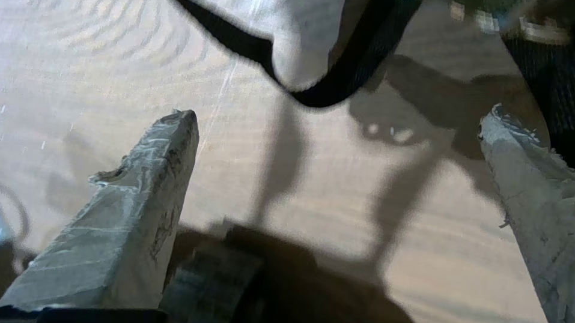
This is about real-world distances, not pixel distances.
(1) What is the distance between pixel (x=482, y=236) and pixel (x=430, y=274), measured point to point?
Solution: Approximately 58 mm
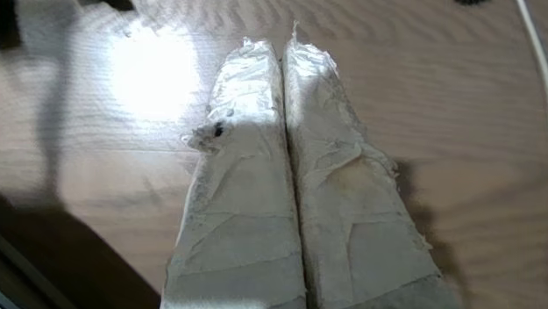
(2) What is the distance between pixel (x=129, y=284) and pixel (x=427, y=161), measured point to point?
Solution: Approximately 358 mm
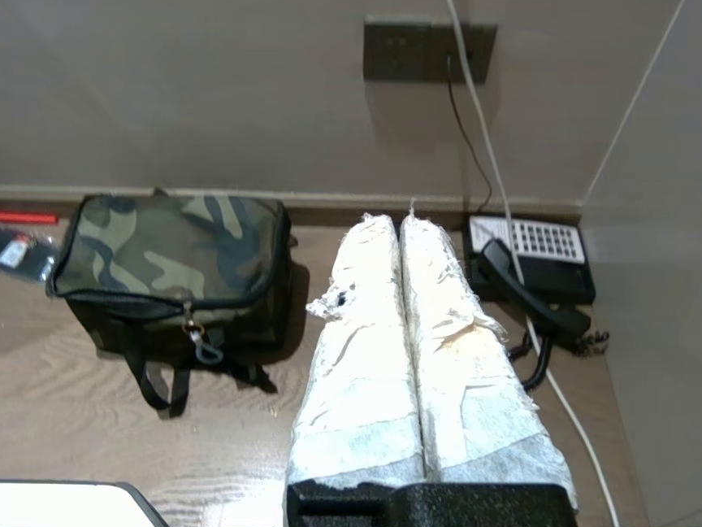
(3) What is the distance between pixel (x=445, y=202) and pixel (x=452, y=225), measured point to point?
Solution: Approximately 53 mm
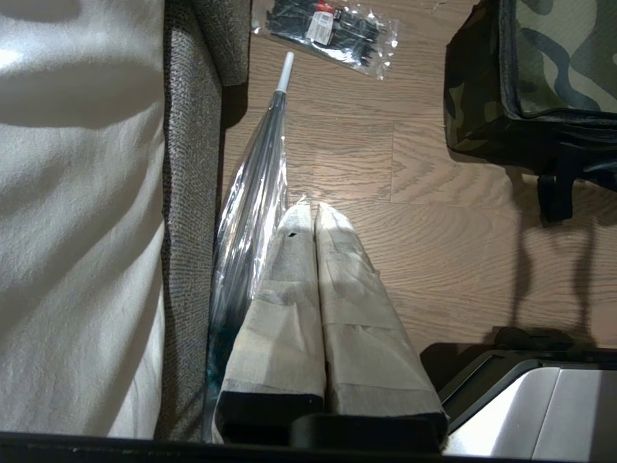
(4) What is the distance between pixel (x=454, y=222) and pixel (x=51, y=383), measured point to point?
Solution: Approximately 601 mm
